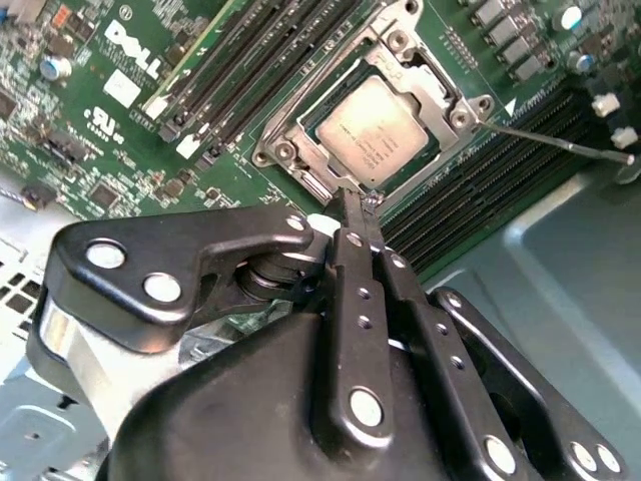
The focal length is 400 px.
Between the surface at x=245, y=247 and the surface at x=317, y=182, which is at greater depth? Answer: surface at x=317, y=182
Camera-wise, the cpu cover at x=441, y=90 or the surface at x=209, y=397, which is closer? Answer: surface at x=209, y=397
Is the surface at x=424, y=24 or is the surface at x=610, y=390 the farther one from the camera? Answer: surface at x=424, y=24
how far away is the surface at x=583, y=361 from the camera in this shot
In cm, please. Just the number. Answer: 15
I want to know how far the surface at x=324, y=80 is from the camera. In cm, please. Just the number. Answer: 18
Give an estimate of the distance between the surface at x=209, y=397 and the cpu cover at x=441, y=90. In cm, please. Just the number. Answer: 16
how far apart the surface at x=324, y=80 and the surface at x=424, y=24
In cm, please. Just the number. Answer: 5
